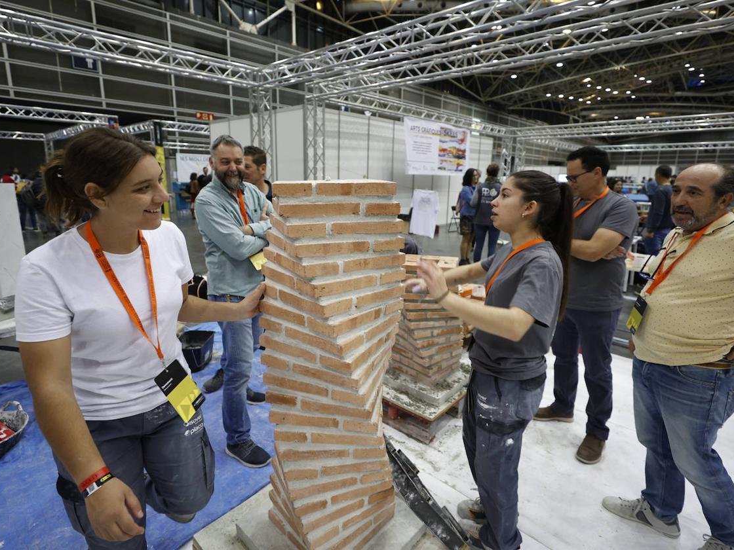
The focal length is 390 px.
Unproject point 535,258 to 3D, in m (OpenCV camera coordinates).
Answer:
(0.69, -0.07, 1.58)

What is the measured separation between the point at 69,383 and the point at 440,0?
15552 mm

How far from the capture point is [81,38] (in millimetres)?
11881

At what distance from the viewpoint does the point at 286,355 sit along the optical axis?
1.57 meters

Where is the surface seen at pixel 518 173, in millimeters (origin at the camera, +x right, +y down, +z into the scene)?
(667, -445, 1694)

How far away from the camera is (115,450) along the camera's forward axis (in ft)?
4.72

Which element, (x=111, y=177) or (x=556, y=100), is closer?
(x=111, y=177)

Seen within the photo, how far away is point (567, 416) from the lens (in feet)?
10.4

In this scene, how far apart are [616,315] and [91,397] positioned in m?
2.98

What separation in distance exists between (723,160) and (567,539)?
119 ft

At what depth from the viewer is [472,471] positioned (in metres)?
2.04

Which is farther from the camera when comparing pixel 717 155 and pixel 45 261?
pixel 717 155

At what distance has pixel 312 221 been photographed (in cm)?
145

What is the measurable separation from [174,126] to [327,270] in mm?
16104

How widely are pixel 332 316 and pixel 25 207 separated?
52.0 ft

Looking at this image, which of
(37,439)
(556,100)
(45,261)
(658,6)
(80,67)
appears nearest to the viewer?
(45,261)

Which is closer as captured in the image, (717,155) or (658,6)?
(658,6)

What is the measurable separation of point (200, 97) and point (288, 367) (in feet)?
53.1

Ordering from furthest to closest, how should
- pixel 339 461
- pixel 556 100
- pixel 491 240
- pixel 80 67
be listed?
pixel 556 100, pixel 80 67, pixel 491 240, pixel 339 461

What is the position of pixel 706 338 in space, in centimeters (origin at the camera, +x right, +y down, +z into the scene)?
(153, 29, 173)

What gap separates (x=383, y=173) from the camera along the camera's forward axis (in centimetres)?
1234

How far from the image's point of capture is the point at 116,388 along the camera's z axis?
141cm

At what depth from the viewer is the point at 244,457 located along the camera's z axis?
2.70 m
